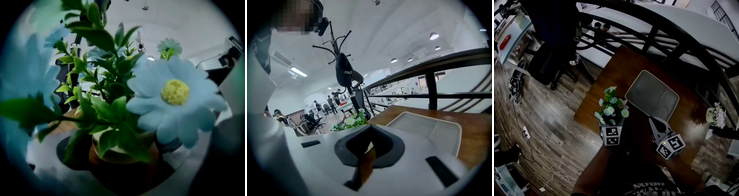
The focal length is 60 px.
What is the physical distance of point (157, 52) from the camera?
297.6 centimetres
